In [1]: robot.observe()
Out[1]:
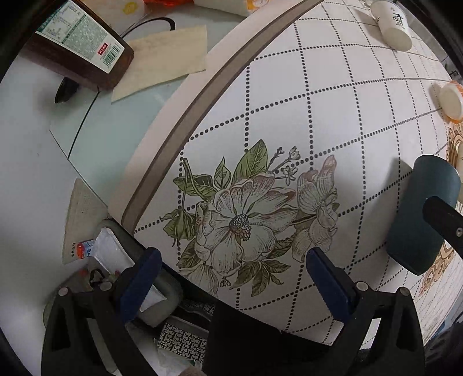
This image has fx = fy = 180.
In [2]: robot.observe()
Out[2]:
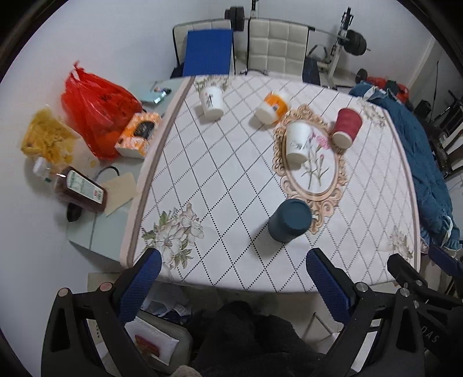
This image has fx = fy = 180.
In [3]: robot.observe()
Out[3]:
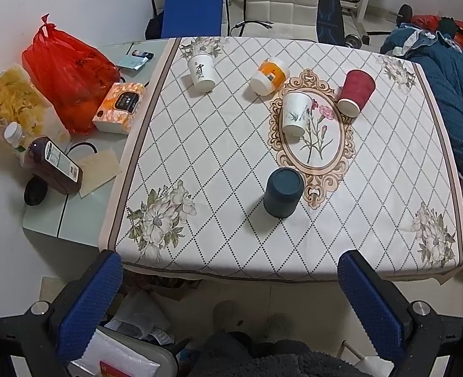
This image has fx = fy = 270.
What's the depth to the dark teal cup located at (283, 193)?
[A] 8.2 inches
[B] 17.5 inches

[B]

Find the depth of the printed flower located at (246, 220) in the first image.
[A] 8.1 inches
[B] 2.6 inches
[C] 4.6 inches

[A]

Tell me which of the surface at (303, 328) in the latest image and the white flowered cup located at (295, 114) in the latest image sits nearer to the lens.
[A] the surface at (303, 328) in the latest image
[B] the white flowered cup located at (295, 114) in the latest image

[B]

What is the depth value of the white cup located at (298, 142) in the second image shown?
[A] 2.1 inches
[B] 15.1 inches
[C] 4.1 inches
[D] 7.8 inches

[B]

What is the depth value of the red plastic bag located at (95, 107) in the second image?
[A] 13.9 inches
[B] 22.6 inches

[A]

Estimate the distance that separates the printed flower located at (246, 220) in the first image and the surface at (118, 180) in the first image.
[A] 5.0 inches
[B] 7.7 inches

[B]

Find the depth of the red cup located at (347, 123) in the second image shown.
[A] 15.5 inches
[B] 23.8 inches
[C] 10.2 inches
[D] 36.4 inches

[A]

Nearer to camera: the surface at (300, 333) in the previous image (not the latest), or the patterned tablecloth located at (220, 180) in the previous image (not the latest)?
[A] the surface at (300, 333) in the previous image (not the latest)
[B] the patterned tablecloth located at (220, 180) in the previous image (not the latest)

[B]

